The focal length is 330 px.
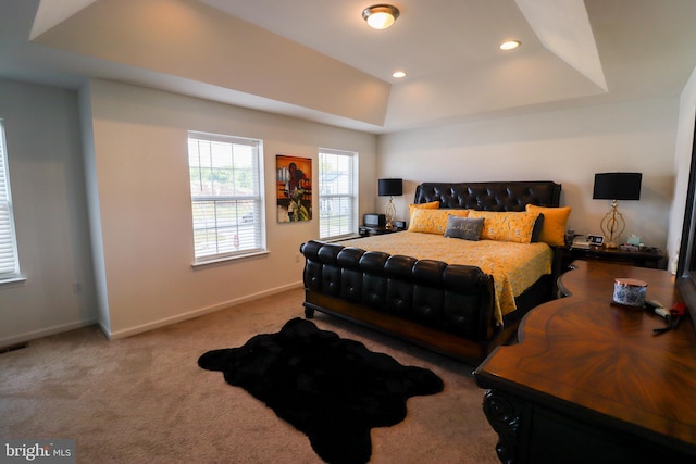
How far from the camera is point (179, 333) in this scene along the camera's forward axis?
3.24 m

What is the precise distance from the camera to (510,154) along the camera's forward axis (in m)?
4.55

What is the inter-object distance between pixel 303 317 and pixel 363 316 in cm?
83

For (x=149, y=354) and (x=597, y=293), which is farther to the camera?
(x=149, y=354)

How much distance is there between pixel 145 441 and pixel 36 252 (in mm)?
2370

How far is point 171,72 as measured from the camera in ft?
8.97

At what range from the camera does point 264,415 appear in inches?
82.1

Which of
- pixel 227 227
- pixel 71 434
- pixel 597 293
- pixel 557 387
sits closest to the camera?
pixel 557 387

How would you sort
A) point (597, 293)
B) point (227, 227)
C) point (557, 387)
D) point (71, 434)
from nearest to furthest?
point (557, 387) < point (597, 293) < point (71, 434) < point (227, 227)

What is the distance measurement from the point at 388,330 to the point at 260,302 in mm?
1881

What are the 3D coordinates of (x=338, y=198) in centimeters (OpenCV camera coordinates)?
(-15, -56, 540)

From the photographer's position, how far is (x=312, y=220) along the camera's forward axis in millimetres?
4852

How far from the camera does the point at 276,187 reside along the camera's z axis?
431 centimetres

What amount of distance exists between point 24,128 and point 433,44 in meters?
3.82

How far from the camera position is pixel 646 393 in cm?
82

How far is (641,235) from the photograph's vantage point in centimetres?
371

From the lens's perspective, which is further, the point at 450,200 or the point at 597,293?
the point at 450,200

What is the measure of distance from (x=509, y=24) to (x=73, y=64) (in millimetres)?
3521

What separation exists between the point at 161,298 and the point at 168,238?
63cm

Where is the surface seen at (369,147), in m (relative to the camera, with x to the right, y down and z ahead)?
(0.37, -1.50, 5.75)

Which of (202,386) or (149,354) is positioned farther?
(149,354)

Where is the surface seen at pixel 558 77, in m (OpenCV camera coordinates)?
(2.23, -1.64, 3.46)

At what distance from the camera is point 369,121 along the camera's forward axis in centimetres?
469
